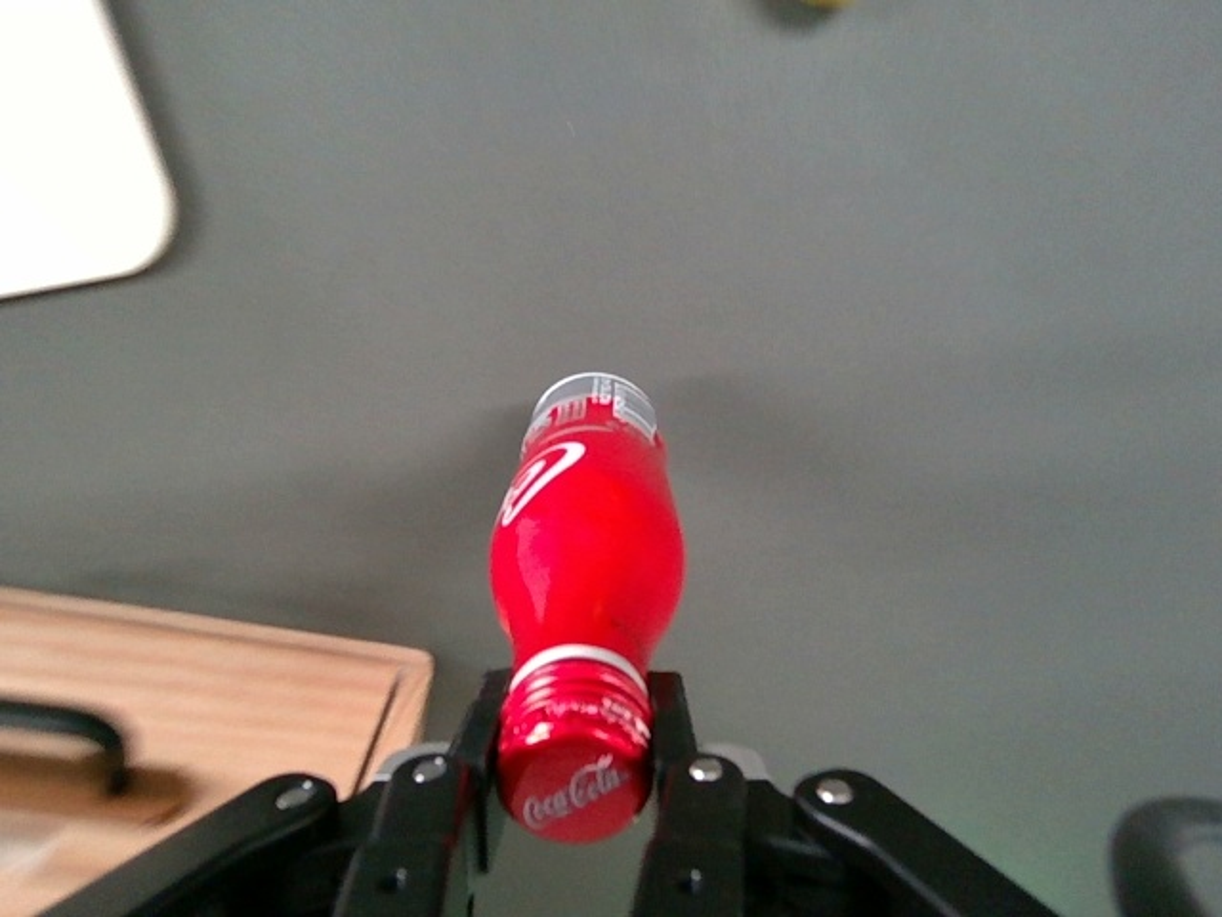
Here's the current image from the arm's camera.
<question>The cap width? Tell me briefly.</question>
<answer>The real width of the cap is roughly 25 millimetres.</answer>
<question>What's the depth to the bottle? Tell me briefly.</question>
<answer>The depth of the bottle is 171 millimetres.</answer>
<question>how far between the bottle near (587, 535) and the cap near (569, 761)
Use a full sentence.</question>
<answer>The distance of the bottle from the cap is about 59 millimetres.</answer>
<question>Guess how far the cap is from the lens. Use a full sentence.</question>
<answer>The z-distance from the camera to the cap is 122 millimetres.</answer>
